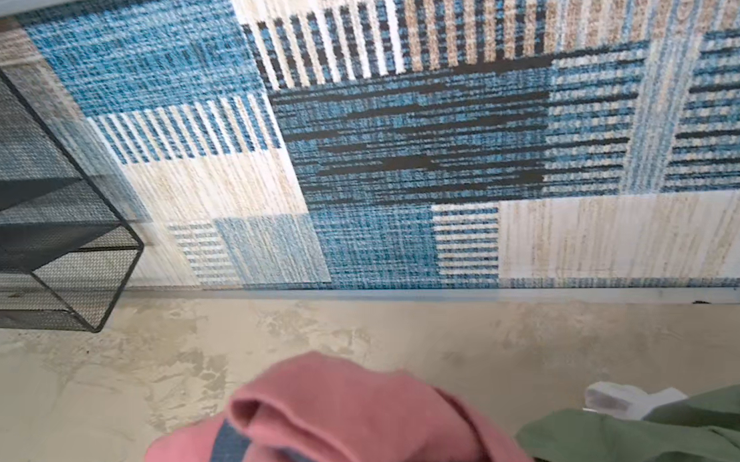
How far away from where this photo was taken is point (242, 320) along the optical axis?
22.39 inches

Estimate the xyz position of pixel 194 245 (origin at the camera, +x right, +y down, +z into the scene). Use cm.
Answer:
(-23.5, 1.8, 59.1)

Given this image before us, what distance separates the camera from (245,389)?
0.089 meters

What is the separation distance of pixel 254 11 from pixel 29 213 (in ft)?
1.413

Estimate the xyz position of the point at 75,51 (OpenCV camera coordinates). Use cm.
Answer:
(-28.3, -16.1, 42.4)

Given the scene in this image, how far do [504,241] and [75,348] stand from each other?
569mm

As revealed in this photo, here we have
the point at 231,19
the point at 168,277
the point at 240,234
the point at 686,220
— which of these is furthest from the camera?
the point at 168,277

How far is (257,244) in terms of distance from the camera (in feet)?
1.879

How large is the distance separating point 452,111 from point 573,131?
0.352 feet

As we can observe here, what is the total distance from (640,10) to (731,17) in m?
0.061

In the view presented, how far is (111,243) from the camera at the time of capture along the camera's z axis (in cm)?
58.6

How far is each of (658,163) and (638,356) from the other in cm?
17.3

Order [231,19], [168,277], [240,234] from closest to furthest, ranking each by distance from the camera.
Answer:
[231,19] < [240,234] < [168,277]

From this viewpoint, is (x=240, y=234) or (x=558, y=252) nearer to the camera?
(x=558, y=252)

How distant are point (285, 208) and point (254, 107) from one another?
0.405ft

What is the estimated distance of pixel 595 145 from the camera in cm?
41.5

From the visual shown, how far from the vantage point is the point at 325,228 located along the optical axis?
21.13 inches

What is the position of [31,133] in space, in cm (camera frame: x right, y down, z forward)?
(-38.6, -10.4, 50.0)

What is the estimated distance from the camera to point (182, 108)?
0.453 meters

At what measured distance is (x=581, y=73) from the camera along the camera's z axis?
0.375 metres

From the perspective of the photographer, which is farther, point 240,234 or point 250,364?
point 240,234

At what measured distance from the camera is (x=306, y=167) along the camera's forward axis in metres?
0.481

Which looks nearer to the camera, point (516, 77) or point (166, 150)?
point (516, 77)
